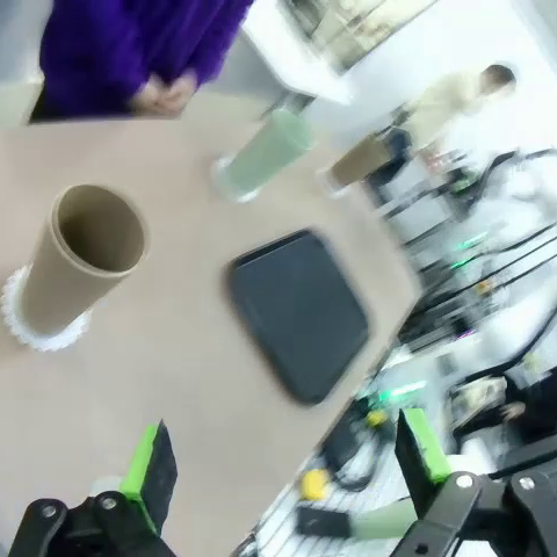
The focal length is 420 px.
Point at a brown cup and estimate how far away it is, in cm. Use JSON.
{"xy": [369, 156], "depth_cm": 98.0}
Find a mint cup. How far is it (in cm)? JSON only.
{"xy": [284, 138], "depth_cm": 64.2}
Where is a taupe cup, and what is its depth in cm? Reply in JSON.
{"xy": [91, 248], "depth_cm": 36.9}
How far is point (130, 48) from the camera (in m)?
0.623
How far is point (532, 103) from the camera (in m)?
2.816
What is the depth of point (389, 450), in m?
1.008
